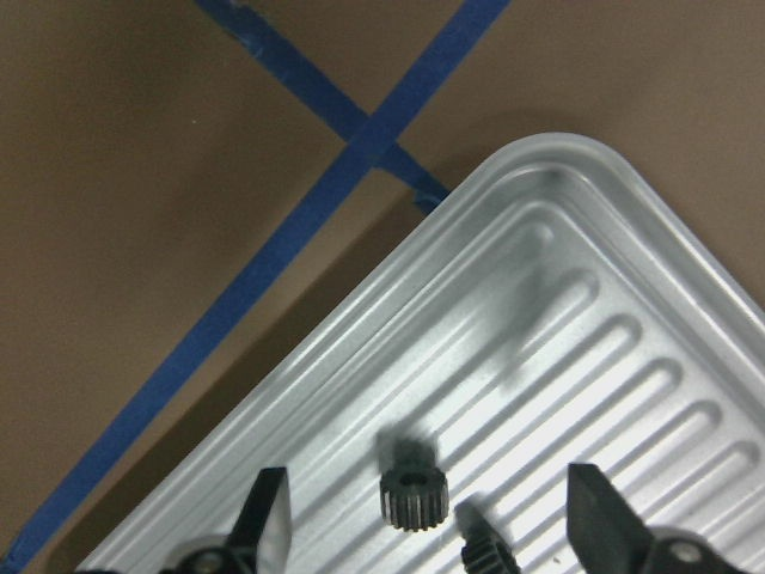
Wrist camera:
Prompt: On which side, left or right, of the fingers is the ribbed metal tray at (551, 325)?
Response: Going by the photo, right.

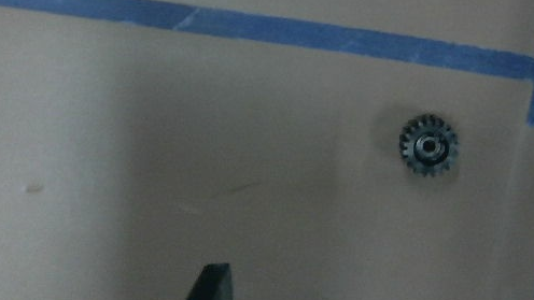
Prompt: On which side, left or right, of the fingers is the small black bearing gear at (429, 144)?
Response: Going by the photo, right.

